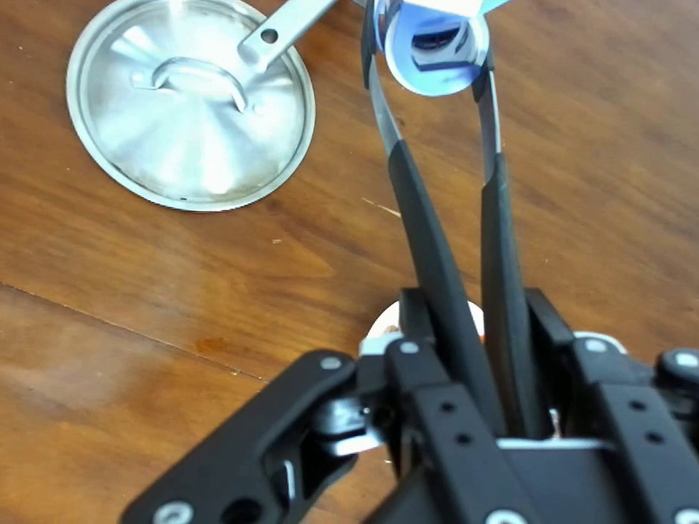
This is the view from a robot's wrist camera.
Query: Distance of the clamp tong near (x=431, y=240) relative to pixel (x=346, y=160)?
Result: about 0.340m
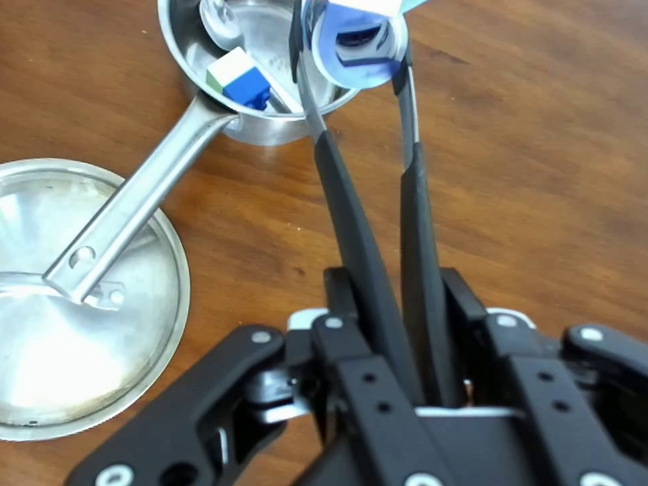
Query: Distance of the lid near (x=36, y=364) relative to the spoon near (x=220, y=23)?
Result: about 0.288m
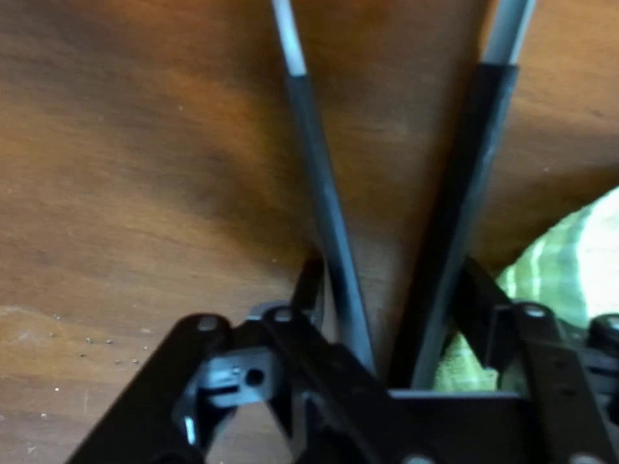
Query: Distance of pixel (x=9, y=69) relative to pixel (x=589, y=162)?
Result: about 0.178m
